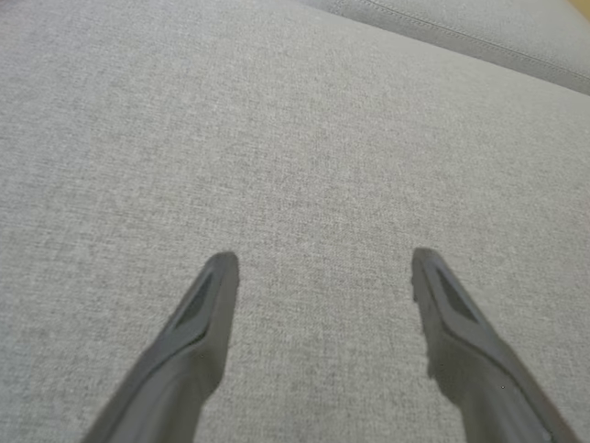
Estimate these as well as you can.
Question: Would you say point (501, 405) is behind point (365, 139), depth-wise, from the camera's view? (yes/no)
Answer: no

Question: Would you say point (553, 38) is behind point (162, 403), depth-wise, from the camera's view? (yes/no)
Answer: yes

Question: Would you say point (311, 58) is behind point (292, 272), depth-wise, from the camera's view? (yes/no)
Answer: yes

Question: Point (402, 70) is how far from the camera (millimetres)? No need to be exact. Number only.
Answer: 319

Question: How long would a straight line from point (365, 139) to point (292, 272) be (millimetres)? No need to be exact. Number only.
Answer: 100

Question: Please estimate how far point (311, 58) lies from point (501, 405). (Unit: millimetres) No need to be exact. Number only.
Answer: 263

